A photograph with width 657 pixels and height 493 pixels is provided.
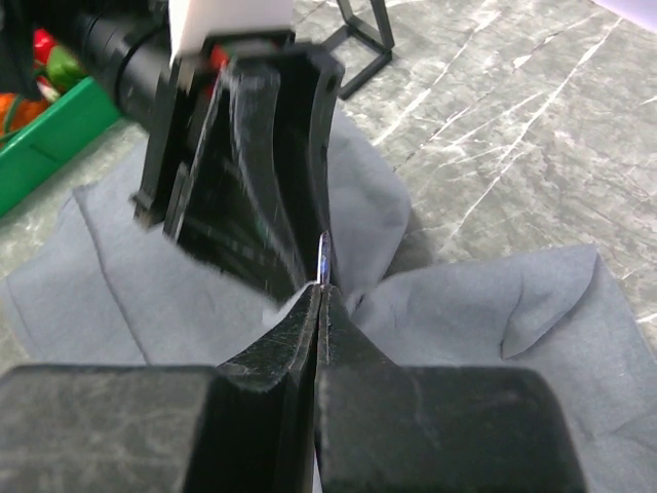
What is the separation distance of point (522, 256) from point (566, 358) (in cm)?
7.9

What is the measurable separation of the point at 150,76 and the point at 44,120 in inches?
13.32

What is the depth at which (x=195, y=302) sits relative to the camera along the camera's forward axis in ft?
1.195

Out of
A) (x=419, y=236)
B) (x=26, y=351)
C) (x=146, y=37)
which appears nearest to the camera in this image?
(x=146, y=37)

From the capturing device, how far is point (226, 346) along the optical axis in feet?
1.136

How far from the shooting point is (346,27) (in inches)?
17.10

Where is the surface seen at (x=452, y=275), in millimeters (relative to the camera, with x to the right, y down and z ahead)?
(89, 24, 309)

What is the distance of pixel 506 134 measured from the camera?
0.354m

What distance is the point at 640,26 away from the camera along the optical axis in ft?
1.171

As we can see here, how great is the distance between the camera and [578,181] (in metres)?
0.325

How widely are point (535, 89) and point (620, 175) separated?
0.105 m

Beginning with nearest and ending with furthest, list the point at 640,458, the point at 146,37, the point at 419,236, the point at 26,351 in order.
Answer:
the point at 146,37, the point at 640,458, the point at 419,236, the point at 26,351

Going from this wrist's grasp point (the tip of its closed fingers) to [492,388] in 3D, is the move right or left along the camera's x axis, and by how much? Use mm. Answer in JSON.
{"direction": "right", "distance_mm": 18}

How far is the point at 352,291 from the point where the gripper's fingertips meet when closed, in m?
0.154

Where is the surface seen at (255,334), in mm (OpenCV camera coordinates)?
(-69, 77, 344)

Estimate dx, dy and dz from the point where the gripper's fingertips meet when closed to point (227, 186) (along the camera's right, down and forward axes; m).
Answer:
(-0.043, -0.044, 0.029)

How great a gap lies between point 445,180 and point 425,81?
0.110m

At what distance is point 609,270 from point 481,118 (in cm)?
16.5

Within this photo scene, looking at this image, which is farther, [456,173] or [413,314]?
[456,173]

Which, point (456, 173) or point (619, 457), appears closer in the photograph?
point (619, 457)

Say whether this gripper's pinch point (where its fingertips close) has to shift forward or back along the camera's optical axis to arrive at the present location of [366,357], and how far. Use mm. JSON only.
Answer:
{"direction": "back", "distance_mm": 67}

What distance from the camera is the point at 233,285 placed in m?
0.361

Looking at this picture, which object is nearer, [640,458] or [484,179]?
[640,458]

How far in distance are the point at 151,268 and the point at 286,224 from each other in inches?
10.18

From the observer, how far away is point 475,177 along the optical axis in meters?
0.348

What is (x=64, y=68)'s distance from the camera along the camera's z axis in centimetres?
43.3

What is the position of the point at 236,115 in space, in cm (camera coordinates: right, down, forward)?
(-3.5, -4.5, 14.2)
